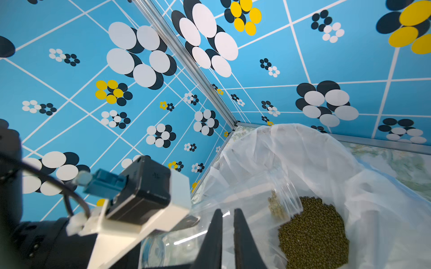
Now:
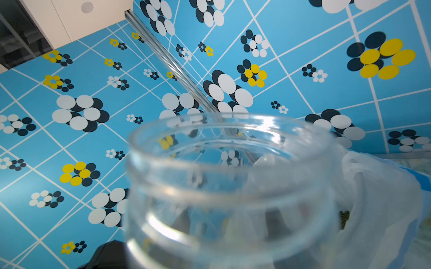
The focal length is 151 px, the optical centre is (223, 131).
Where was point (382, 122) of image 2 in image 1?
[383, 106]
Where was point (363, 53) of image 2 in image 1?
[408, 5]
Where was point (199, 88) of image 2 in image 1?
[166, 22]
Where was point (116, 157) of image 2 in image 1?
[41, 112]
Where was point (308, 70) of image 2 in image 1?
[320, 21]
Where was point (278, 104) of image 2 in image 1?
[269, 63]
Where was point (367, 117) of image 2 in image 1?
[368, 98]
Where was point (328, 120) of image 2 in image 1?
[324, 93]
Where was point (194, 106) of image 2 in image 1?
[159, 48]
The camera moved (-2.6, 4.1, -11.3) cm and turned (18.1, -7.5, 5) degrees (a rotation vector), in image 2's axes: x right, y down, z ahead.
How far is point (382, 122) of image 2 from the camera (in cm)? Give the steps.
Same point in image 1: (383, 106)
Lens distortion: small
Without the rotation = (383, 106) rotated by (-18.1, 7.5, -5) degrees = (427, 137)
Parallax in x = 427 − 382 = 45 px
Pixels from centre = 427 − 223 = 204 px
Depth = (focal length × move right − pixels from centre × move ahead) / parallax = (151 × (-2.6) − 204 × (-11.3)) / 45 = (-392.6 − (-2305.2)) / 45 = 1912.6 / 45 = 42.5 cm
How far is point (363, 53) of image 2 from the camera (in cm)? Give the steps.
Same point in image 1: (408, 5)
Lens distortion: small, but non-square pixels can throw off triangulation
Depth by eye ≈ 35.4 cm
